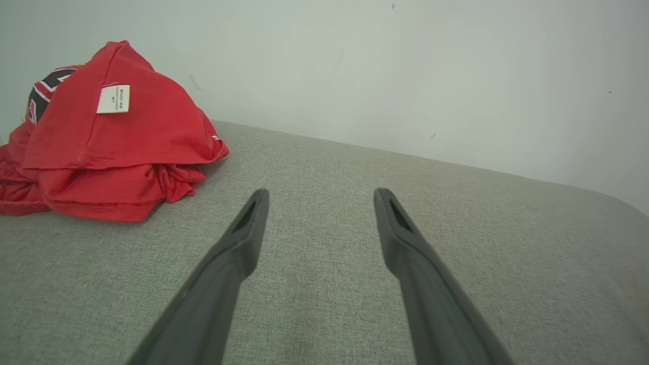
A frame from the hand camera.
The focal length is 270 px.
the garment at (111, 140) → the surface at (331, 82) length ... 465 mm
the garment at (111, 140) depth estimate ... 233 mm
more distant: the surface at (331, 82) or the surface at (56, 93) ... the surface at (331, 82)
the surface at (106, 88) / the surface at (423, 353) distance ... 319 mm
